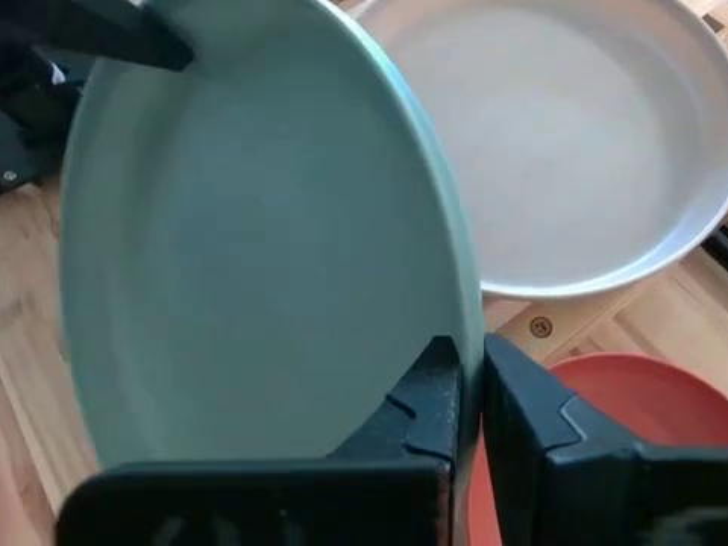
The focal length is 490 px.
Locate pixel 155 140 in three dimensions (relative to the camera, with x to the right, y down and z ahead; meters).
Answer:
(-0.071, -0.045, 0.177)

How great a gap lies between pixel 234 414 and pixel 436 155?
0.367ft

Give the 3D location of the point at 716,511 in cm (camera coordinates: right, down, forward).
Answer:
(2.6, 1.8, 3.3)

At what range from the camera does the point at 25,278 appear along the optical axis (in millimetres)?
439

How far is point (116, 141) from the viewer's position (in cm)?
18.1

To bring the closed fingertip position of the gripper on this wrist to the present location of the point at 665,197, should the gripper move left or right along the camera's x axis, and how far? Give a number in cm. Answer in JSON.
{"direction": "right", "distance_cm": 10.3}

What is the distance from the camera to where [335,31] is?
111 millimetres

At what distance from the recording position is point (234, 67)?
150 mm

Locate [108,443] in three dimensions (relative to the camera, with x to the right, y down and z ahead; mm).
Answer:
(-90, 61, 185)

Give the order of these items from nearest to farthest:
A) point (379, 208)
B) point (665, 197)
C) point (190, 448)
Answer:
1. point (379, 208)
2. point (190, 448)
3. point (665, 197)

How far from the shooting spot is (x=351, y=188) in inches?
4.96

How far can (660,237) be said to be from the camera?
0.603ft

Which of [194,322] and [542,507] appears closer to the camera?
[542,507]

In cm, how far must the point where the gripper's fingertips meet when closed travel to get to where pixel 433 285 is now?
1.7

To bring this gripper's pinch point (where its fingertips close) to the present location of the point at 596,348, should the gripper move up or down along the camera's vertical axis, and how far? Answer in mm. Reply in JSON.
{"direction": "down", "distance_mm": 36}

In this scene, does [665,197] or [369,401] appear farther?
[665,197]

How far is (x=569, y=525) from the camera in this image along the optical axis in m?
0.052

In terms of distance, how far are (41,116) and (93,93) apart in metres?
0.320

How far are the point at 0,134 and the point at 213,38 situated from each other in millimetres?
412

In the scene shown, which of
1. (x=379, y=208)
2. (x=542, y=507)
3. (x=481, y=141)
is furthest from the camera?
(x=481, y=141)

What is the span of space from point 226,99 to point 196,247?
5.0 centimetres

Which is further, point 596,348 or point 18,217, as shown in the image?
point 18,217

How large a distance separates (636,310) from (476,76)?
224mm

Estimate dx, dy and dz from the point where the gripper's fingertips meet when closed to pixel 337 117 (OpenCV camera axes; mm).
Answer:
(-29, -58, 19)

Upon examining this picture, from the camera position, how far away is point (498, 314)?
0.194m

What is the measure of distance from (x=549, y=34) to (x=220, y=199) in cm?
18.1

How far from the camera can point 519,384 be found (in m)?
0.077
